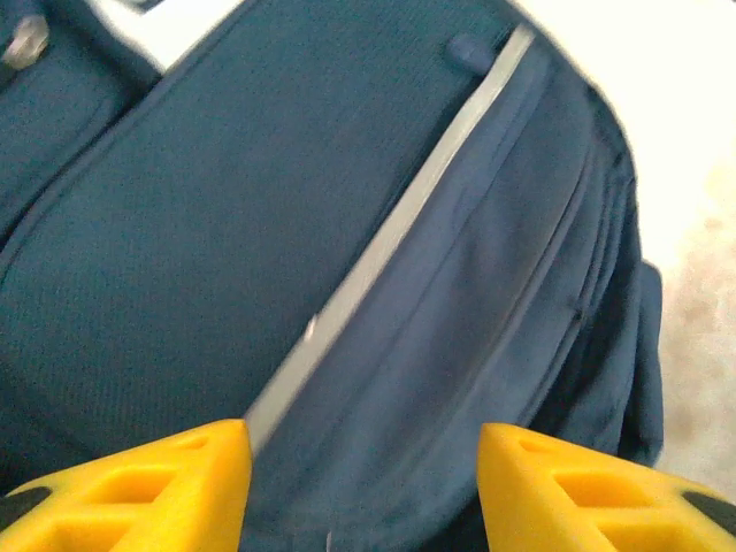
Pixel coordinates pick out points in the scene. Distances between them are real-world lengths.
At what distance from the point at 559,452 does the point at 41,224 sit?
173 millimetres

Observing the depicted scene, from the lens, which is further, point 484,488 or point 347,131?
point 347,131

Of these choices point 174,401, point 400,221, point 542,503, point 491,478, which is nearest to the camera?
point 542,503

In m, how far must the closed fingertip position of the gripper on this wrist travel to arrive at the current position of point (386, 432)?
0.064

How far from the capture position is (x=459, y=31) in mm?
214

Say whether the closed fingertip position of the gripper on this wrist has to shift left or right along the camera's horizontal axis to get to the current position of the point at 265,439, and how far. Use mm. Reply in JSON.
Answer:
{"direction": "left", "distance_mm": 32}

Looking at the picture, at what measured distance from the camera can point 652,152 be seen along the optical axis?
303mm

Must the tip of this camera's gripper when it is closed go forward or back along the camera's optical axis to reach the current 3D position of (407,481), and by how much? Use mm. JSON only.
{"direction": "forward", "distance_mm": 59}

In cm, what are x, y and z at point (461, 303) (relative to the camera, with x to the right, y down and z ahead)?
(3.8, 0.9, 17.0)

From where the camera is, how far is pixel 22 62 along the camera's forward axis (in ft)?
0.581

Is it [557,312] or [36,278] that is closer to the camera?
[36,278]

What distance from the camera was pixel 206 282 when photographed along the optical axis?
0.519ft

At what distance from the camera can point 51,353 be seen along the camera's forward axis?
14.3 centimetres

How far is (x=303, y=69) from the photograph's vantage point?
0.631 feet

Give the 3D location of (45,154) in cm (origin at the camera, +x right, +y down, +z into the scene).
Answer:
(-11.9, -4.7, 16.9)

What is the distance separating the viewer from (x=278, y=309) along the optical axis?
16.0 cm

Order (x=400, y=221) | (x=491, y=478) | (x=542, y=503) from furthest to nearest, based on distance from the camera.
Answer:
(x=400, y=221) > (x=491, y=478) > (x=542, y=503)

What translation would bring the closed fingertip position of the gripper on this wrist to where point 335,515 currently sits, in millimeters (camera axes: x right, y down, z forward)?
(-9, 43, 54)

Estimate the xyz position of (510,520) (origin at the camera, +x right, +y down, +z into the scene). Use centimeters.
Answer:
(2.5, 4.1, 7.6)

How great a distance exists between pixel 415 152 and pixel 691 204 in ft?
0.730

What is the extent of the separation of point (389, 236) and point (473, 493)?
0.326ft

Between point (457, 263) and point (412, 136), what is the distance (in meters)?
0.061

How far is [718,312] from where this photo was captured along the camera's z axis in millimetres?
277

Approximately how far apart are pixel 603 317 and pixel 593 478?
0.139m

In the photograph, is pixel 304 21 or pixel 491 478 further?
pixel 304 21

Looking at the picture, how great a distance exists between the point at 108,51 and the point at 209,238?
98mm

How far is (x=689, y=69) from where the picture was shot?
33.3cm
